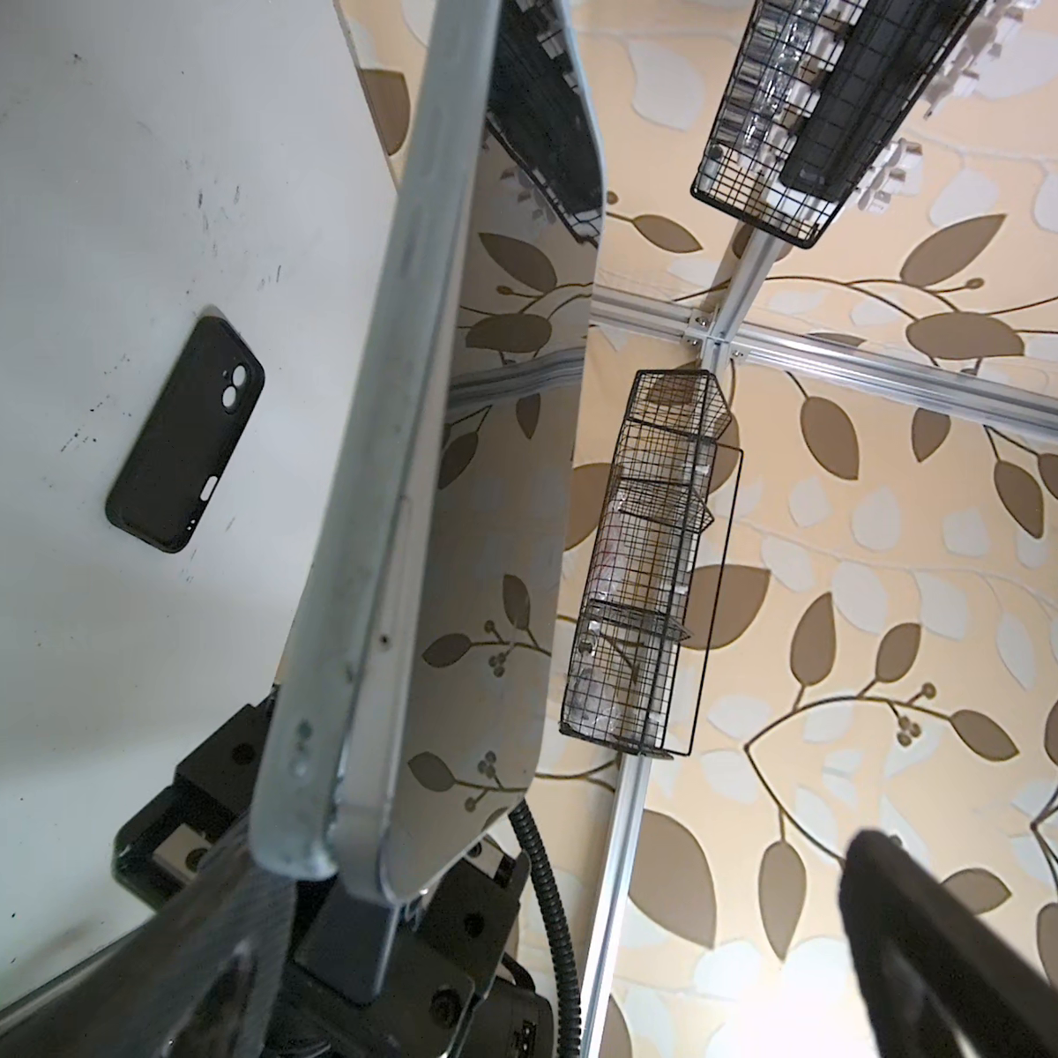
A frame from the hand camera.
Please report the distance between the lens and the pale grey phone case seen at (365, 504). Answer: It's about 7.5cm away.
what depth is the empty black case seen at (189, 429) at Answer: Roughly 41.2cm from the viewpoint.
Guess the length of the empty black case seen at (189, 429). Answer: close to 15.3cm
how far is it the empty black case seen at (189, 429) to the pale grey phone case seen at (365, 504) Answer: Around 41.9cm, point to point.
